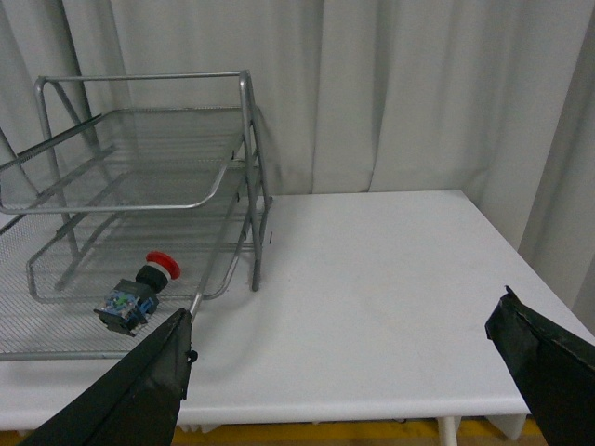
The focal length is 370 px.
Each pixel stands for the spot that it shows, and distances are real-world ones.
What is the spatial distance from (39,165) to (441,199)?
0.67 metres

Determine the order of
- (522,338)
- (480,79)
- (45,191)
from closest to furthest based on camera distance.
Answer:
(522,338), (45,191), (480,79)

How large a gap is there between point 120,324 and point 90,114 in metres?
0.48

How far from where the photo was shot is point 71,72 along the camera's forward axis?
61.1 centimetres

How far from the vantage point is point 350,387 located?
0.38 meters

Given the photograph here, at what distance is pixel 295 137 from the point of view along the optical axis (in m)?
0.68

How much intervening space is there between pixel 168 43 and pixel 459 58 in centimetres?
47.5

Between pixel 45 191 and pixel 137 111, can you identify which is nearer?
pixel 45 191

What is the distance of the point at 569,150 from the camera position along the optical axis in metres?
0.69

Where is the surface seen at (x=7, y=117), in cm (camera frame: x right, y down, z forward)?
(-52.0, -19.7, 65.7)

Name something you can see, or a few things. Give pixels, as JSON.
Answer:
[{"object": "rack", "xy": [139, 200]}]

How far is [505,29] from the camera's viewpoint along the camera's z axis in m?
0.59

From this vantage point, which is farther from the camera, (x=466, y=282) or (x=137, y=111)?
(x=137, y=111)

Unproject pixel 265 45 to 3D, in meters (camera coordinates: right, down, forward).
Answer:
(-0.053, -0.297, 0.599)

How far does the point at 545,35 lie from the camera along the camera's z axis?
22.97 inches

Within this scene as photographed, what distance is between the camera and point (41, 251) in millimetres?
483

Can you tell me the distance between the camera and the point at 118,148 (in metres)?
0.64

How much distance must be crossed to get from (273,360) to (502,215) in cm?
54.8
